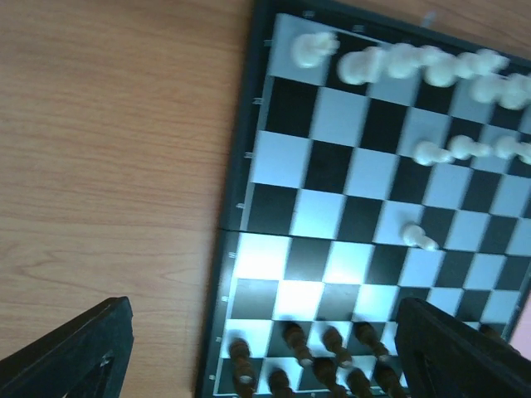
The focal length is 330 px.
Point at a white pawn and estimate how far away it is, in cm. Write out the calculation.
Location: (413, 235)
Endpoints: (404, 226), (427, 250)
Size in the image = √((427 - 404)² + (250 - 226)²) = 33 px
Actual size ≈ 2.2 cm
Distance = focal length · actual size / size in the image = 330 · 2.2 / 33 = 22.0 cm
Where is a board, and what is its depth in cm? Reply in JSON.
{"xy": [325, 182], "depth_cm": 20.9}
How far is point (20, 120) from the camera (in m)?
0.18
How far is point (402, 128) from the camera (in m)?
0.21
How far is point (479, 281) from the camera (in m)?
0.27
